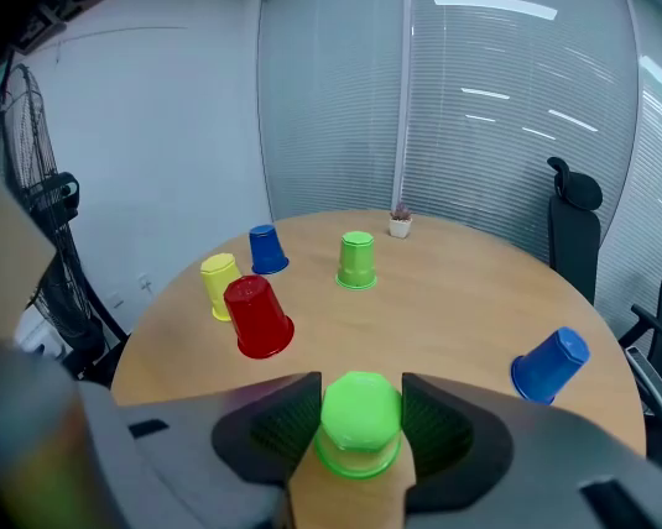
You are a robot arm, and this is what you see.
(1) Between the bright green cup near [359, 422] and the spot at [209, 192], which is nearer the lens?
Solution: the bright green cup near [359, 422]
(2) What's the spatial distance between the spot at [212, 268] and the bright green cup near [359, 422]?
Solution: around 9.6 inches
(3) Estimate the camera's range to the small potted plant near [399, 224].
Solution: around 18.3 inches
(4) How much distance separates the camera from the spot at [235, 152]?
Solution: around 53.3 inches
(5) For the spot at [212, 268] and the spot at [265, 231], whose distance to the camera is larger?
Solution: the spot at [265, 231]
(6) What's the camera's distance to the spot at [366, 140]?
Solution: around 36.0 inches
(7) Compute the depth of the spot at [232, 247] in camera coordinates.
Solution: around 18.9 inches
